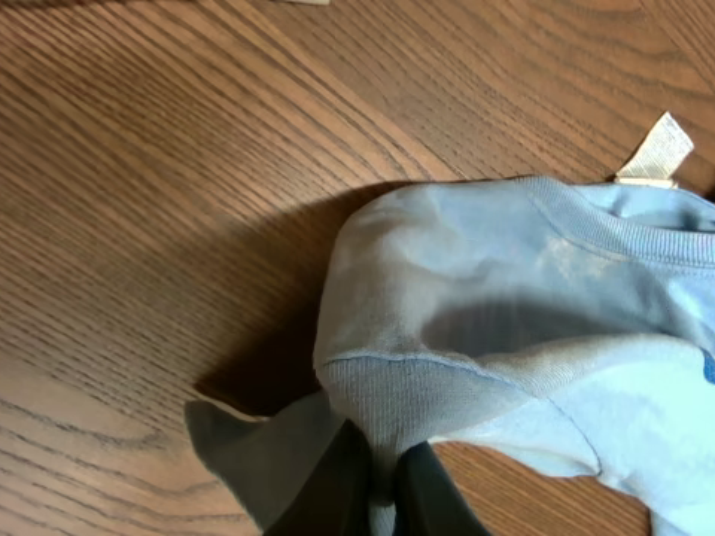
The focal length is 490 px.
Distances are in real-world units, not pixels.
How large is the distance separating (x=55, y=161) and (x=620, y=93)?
0.812 ft

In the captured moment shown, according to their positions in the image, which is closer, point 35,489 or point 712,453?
point 35,489

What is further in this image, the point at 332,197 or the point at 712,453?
the point at 712,453

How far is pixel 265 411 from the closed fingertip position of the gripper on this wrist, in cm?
12.7

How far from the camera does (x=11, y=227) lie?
0.588 feet

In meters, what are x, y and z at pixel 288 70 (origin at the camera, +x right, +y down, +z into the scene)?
(-0.027, -0.078, 0.193)

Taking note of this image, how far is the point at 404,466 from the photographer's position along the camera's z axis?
7.3 centimetres

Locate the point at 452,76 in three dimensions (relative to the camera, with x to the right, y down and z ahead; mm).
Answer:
(41, -83, 209)

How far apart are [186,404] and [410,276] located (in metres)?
0.106

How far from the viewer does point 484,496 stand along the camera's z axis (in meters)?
0.244

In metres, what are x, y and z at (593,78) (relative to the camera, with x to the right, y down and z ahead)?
(0.113, -0.091, 0.225)

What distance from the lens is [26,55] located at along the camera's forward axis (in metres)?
0.173

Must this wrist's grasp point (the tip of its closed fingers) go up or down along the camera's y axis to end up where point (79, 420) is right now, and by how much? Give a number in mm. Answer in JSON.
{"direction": "down", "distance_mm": 26}

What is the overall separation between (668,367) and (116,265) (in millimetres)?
244

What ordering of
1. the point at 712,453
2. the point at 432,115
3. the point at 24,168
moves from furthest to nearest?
the point at 712,453 → the point at 432,115 → the point at 24,168

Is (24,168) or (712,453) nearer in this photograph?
(24,168)

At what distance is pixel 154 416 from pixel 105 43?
143mm

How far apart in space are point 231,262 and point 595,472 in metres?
0.207

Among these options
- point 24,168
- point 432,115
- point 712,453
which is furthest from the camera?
point 712,453

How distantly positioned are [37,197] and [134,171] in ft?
0.111

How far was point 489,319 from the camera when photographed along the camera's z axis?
214mm

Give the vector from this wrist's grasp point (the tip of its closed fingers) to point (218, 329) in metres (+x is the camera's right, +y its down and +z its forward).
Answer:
(-0.061, -0.009, 0.106)

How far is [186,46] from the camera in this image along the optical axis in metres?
0.183

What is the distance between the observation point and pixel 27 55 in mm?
173

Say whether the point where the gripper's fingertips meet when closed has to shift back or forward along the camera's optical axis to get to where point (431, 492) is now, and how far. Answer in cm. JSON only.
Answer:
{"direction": "back", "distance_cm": 3.2}

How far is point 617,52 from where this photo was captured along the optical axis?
0.741 ft

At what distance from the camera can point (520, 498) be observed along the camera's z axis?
0.820ft
